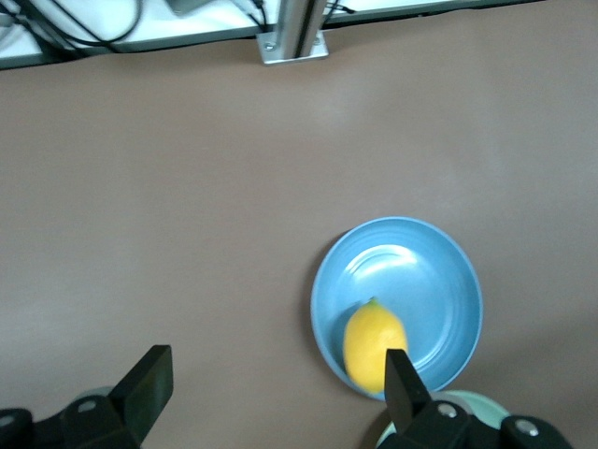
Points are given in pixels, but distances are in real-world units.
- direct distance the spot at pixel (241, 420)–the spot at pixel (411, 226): 27.9 centimetres.
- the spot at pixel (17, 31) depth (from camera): 39.0 centimetres.
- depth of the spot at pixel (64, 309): 36.2 centimetres.
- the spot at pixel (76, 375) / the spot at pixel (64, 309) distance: 6.7 centimetres.
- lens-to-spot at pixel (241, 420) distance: 37.4 centimetres.
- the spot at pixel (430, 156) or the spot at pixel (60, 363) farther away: The spot at pixel (430, 156).
